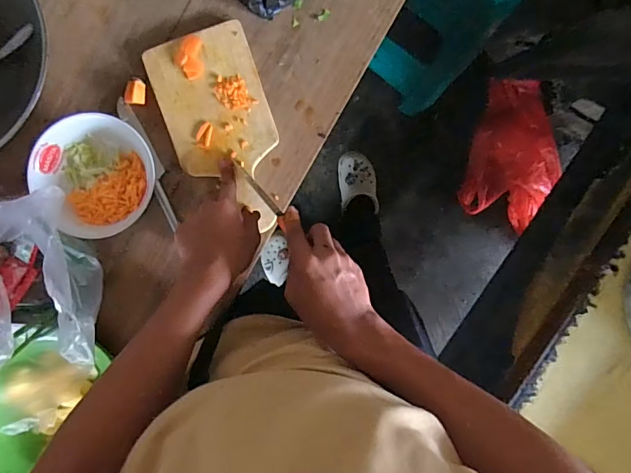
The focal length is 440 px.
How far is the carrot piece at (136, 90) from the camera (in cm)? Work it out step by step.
Edges: (134, 78), (134, 105)
Actual span parallel to the image plane: about 3.7 cm
Span in pixels = 105 - 78 = 27 px
Distance = focal length * actual span / span in pixels = 440 * 3.7 / 27 = 60.3 cm
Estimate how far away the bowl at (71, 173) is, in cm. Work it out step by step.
Edges: (26, 175), (157, 175)
Actual span parallel to the image plane: about 17.3 cm
Span in pixels = 157 - 26 = 131 px
Distance = focal length * actual span / span in pixels = 440 * 17.3 / 131 = 58.1 cm
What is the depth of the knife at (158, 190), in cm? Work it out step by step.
Edges: (120, 97), (177, 225)
Actual span parallel to the image plane: about 19.4 cm
Span in pixels = sqrt((177 - 120)^2 + (225 - 97)^2) = 140 px
Distance = focal length * actual span / span in pixels = 440 * 19.4 / 140 = 61.0 cm
